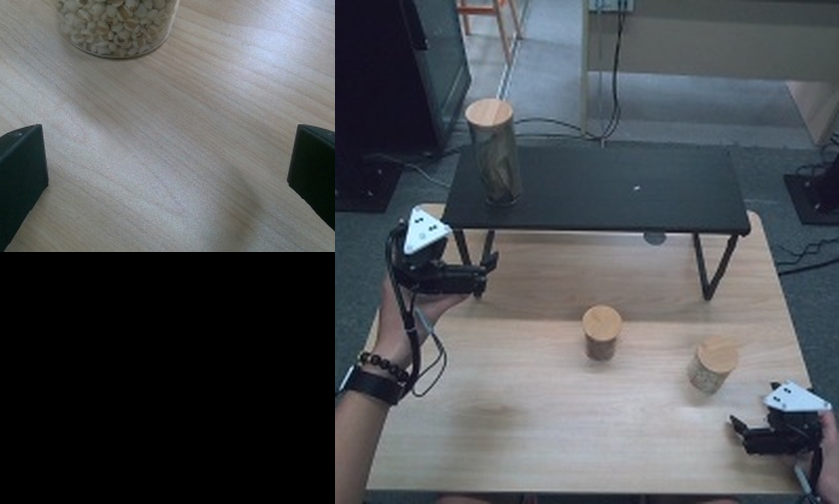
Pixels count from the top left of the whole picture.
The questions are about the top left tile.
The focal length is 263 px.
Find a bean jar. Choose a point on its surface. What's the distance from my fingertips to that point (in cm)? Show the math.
Where the fingertips would meet: pixel (165, 137), depth: about 11.2 cm
Bean jar: pixel (116, 13), depth: about 11.2 cm
Forward = object depth - fingertip depth = 11.2 - 11.2 = 0.0 cm
Right of the fingertips: about -2.1 cm
Down from the fingertips: about -5.3 cm
Straight-line distance = sqrt(forward^2 + right^2 + down^2) = sqrt(0.0^2 + (-2.1)^2 + (-5.3)^2) = 5.7 cm
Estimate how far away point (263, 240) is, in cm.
10.3
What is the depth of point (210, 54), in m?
0.148
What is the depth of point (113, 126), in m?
0.118
